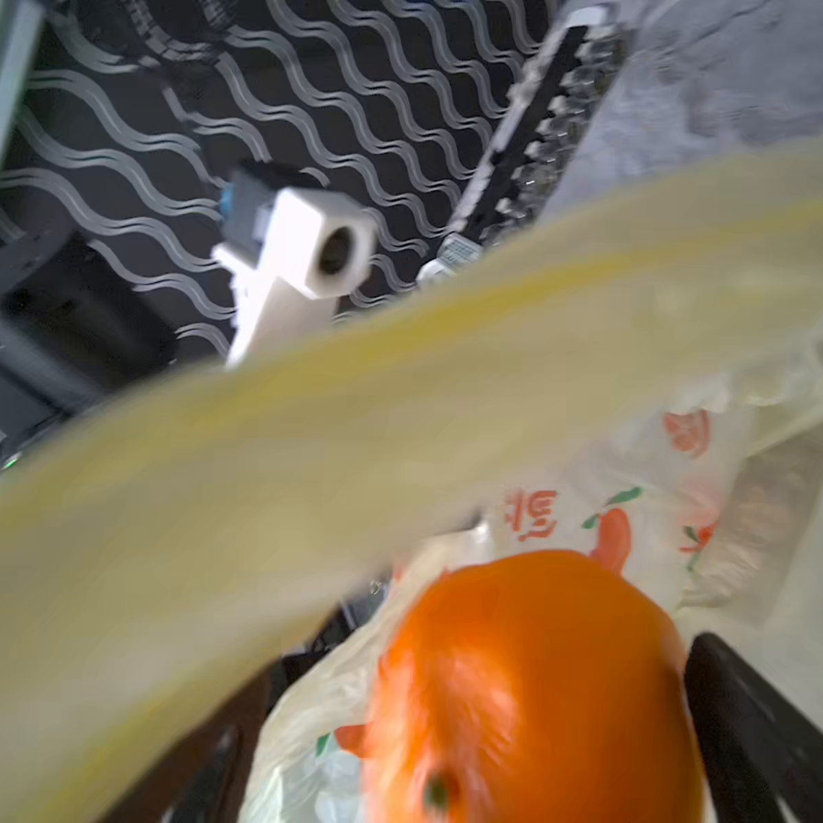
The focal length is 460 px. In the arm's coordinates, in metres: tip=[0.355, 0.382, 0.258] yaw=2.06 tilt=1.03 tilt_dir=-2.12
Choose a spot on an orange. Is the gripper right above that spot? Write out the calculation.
Orange: at (529, 721)
Going straight down, the gripper lands at: (483, 665)
Offset right in the picture ≈ 0.015 m
Offset up in the picture ≈ -0.007 m
Picture right, in the arm's axes = (cos(yaw), sin(yaw)) = (cos(2.06), sin(2.06)) = (-0.470, 0.883)
Picture up, in the arm's axes = (-sin(yaw), cos(yaw)) = (-0.883, -0.470)
Move = offset right · picture right + offset up · picture up = 0.015 · (-0.470, 0.883) + (-0.007) · (-0.883, -0.470) = (-0.001, 0.017) m
New position = tip + move = (0.355, 0.382) + (-0.001, 0.017) = (0.354, 0.399) m
Length of the move = √((-0.001)² + 0.017²) = 0.017 m
Lined up (within 0.02 m)? 0.017 < 0.02, so yes
